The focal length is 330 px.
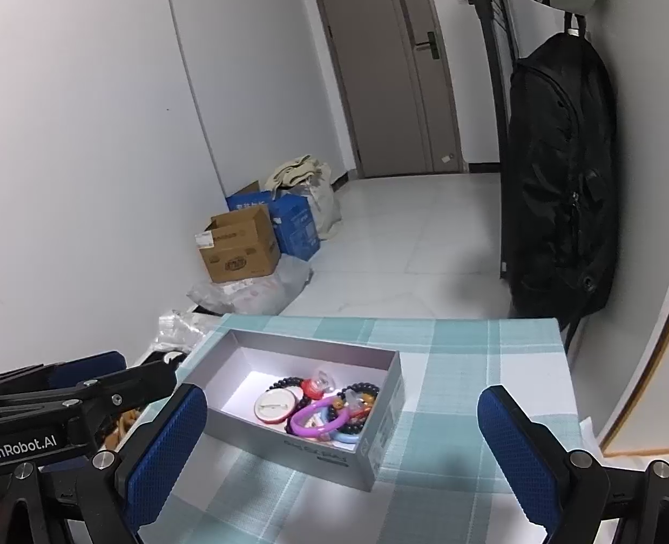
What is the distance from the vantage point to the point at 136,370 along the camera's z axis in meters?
0.13

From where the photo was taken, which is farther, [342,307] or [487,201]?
[487,201]

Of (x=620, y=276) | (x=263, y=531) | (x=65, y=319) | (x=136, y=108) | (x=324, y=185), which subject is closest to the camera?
(x=263, y=531)

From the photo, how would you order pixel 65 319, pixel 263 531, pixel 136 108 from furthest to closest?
pixel 136 108 → pixel 65 319 → pixel 263 531

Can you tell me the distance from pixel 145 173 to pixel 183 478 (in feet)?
3.60

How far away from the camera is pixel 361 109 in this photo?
2345 millimetres

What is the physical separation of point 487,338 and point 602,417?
29.1cm

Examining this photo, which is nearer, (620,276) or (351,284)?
(620,276)

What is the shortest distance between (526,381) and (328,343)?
184 millimetres

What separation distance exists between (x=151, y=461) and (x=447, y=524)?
0.659ft

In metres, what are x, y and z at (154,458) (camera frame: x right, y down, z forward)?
(-0.046, 0.046, 0.065)

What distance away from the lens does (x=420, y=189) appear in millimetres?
2128

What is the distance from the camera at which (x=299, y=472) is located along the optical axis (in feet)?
0.76

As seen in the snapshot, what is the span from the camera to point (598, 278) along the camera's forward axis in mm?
352

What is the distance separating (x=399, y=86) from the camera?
2134mm

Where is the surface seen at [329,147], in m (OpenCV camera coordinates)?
(-0.040, -0.926, 2.361)

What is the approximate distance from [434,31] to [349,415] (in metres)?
2.46

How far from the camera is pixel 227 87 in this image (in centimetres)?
135.4

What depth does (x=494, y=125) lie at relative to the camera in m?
2.00

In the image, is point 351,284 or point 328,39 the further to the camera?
point 328,39

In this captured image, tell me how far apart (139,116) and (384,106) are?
1823 mm

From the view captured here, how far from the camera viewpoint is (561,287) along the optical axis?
1.278ft

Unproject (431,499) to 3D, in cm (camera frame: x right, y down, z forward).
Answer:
(6.8, 16.0, 18.7)
